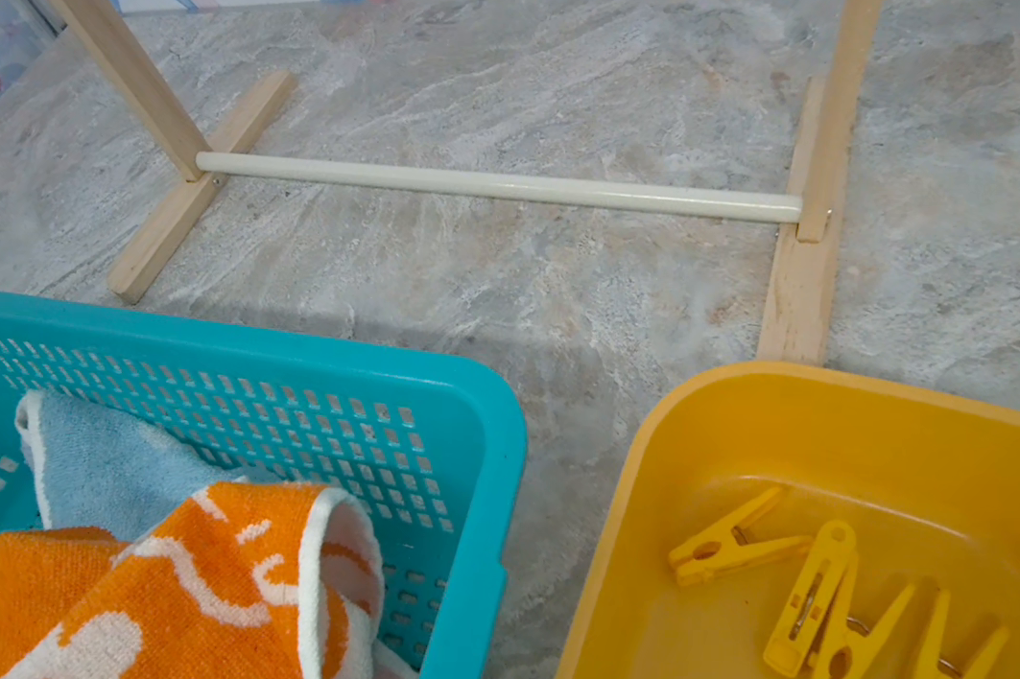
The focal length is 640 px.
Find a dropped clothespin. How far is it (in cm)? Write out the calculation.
Pixel: (830, 562)
Edges: (775, 670), (848, 524)
Size in the image = √((848 − 775)² + (670 − 524)²) = 163 px
Actual size ≈ 5.9 cm
Distance = focal length × actual size ÷ size in the image = 640 × 5.9 ÷ 163 = 23.2 cm
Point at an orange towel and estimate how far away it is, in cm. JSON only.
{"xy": [165, 674], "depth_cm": 20.5}
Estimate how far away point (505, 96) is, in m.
0.480
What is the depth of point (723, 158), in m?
0.404
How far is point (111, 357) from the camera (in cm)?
28.9
